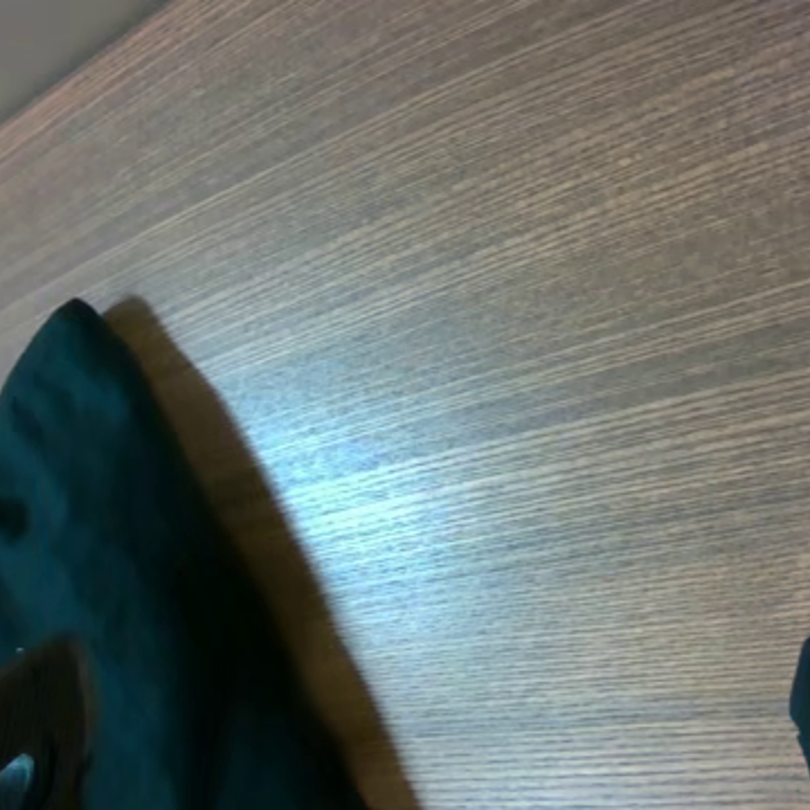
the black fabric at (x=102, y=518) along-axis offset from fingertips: 187 mm.
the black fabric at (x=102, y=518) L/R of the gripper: Left.
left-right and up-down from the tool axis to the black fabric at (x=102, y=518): Left 152 mm, down 101 mm.
